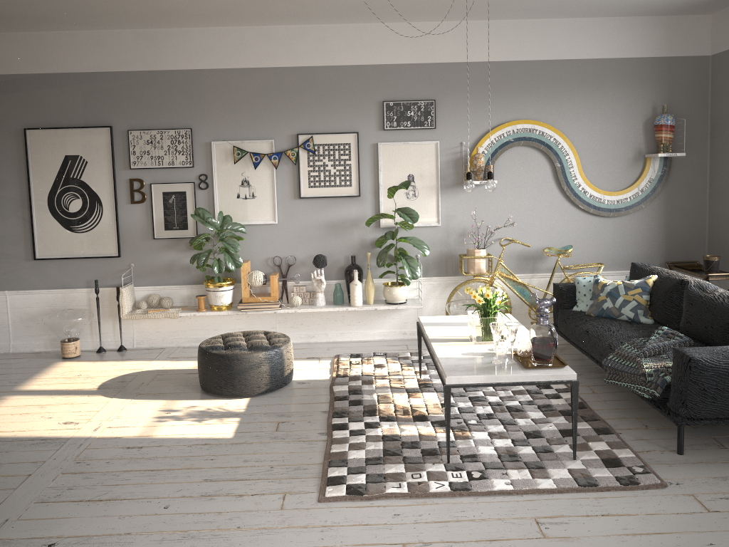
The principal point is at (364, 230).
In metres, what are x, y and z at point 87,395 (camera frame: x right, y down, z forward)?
(-2.10, 1.25, 4.77)

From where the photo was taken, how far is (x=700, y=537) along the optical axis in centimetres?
273

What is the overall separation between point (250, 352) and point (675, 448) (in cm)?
282

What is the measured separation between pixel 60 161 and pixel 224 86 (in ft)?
5.53

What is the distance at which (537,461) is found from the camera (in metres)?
3.43

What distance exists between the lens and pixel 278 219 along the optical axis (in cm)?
601

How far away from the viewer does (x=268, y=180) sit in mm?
5952

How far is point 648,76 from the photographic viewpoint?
19.5 ft

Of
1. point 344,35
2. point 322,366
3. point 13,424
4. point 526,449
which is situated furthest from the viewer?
point 344,35

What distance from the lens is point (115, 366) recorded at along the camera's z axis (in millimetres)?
5489

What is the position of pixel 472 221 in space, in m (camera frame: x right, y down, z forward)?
(1.04, -0.09, 6.05)

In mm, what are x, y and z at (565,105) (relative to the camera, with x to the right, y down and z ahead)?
(1904, -1186, 5963)

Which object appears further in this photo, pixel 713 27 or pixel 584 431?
pixel 713 27

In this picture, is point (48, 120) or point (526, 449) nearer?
point (526, 449)

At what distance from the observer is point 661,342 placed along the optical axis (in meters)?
4.03

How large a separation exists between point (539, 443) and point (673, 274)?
195 centimetres

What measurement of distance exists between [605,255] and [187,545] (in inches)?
185

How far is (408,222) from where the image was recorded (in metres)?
5.62

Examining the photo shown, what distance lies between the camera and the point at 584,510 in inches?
117

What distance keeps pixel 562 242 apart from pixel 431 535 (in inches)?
152

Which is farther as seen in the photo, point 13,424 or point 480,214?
point 480,214

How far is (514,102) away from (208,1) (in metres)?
2.88

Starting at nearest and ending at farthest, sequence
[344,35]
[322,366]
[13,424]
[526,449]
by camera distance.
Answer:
[526,449], [13,424], [322,366], [344,35]
